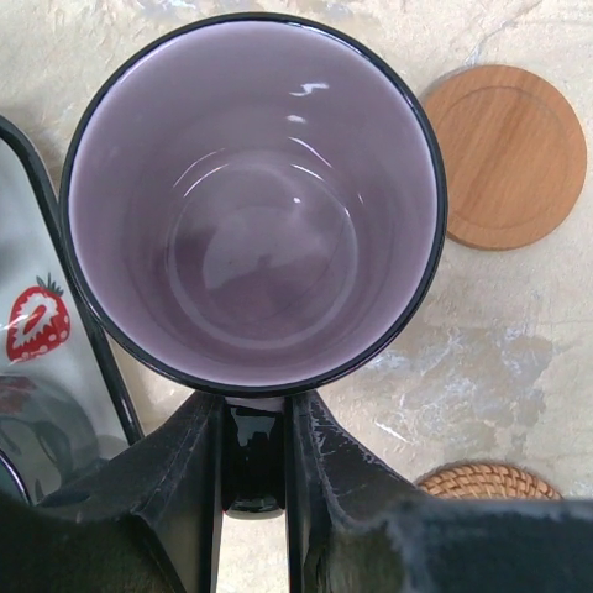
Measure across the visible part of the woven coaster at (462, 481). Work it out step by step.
Real span: about 6.4 cm
Edge pixels: (419, 480), (544, 481)
Span in the image = sqrt((544 - 419)^2 + (481 - 480)^2) = 125 px
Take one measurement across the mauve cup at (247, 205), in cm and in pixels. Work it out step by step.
Real span: about 8.3 cm
Edge pixels: (62, 205), (445, 205)
Span in the image = 445 - 62 = 383 px
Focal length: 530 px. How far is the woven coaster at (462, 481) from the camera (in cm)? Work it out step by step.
Depth = focal length * real span / span in the image = 530 * 6.4 / 125 = 27.1 cm
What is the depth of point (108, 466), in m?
0.081
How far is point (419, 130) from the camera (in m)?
0.119
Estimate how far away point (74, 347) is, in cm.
25.3
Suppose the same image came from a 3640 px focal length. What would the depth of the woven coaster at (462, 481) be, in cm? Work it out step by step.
Depth = focal length * real span / span in the image = 3640 * 6.4 / 125 = 186.4 cm
